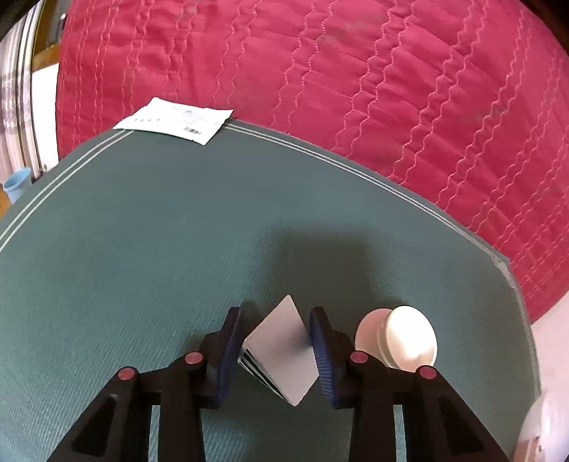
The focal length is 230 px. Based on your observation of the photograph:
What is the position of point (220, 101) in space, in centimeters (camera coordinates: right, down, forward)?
(-9.9, -20.7, 31.8)

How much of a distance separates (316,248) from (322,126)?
8.63 inches

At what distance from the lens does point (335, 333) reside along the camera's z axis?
0.094 m

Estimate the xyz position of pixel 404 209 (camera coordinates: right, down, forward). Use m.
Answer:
(0.163, -0.032, 0.288)

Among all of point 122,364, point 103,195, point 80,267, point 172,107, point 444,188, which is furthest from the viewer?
point 444,188

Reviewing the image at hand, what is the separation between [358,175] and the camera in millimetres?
307

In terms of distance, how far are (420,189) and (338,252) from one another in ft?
0.825

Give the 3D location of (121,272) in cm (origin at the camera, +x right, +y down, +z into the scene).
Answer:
(-10.4, 2.4, 12.2)

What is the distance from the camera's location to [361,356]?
0.075 m

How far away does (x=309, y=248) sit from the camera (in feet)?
0.605

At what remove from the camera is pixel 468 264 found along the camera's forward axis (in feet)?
0.858

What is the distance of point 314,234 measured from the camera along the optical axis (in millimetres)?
197

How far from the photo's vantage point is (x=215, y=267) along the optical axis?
0.148 metres

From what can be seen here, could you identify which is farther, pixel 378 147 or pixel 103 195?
pixel 378 147

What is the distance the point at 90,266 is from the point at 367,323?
0.195 m

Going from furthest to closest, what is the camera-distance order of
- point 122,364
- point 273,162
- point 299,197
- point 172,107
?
1. point 172,107
2. point 273,162
3. point 299,197
4. point 122,364

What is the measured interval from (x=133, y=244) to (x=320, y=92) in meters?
0.301

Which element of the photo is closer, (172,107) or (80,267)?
(80,267)

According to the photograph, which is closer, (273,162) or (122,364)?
(122,364)

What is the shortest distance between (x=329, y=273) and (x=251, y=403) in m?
0.108

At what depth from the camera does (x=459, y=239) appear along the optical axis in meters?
0.301

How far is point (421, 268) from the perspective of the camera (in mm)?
214
